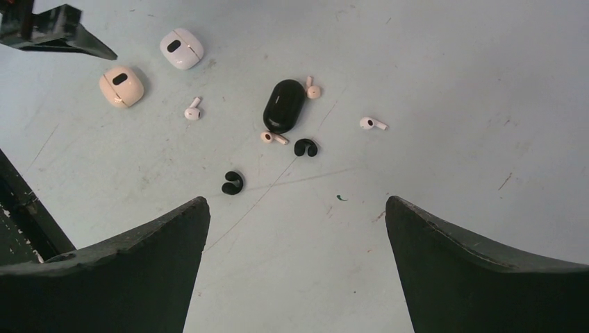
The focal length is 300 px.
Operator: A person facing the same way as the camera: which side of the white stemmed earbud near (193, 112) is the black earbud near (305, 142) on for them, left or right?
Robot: right
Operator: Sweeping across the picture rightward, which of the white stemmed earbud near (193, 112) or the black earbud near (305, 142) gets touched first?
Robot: the white stemmed earbud
